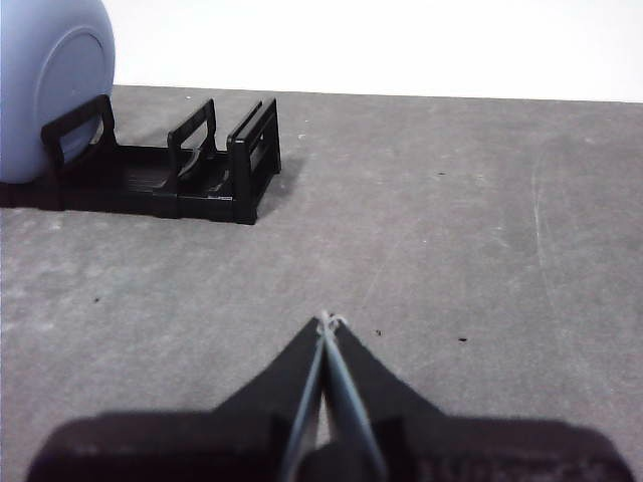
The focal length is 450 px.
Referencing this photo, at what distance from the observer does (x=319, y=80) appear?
71.9 centimetres

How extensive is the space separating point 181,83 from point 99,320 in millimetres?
557

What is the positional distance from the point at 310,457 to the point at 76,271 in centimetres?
29.8

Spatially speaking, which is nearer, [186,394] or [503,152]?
[186,394]

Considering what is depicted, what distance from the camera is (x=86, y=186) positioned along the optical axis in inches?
17.52

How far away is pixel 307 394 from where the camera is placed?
93mm

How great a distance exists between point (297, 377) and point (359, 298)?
0.743 feet

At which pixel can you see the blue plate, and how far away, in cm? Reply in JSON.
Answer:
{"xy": [45, 81], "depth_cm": 36.3}

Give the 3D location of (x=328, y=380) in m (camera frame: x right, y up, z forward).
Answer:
(0.000, -0.036, 0.115)

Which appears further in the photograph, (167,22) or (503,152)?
(167,22)

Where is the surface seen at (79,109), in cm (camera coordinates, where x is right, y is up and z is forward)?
(-23.4, 12.2, 42.8)

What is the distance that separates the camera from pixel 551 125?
60.3 centimetres

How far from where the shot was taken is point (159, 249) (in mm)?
367

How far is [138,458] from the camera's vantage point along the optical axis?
0.052 m

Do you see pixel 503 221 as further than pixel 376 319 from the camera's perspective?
Yes

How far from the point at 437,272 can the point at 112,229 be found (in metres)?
0.276

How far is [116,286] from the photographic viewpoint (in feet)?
1.071

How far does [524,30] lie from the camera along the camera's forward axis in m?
0.642
